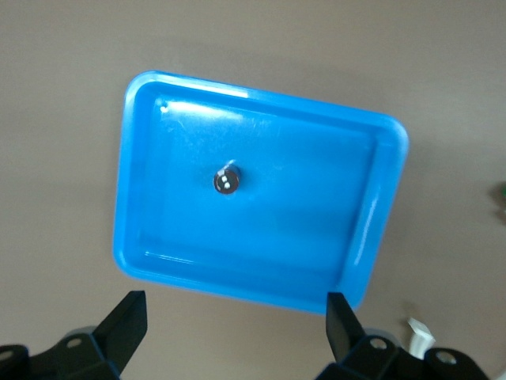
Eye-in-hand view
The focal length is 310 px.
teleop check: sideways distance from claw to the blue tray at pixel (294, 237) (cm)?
6.2 centimetres to the right

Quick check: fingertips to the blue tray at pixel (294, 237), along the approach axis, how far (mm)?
249 millimetres

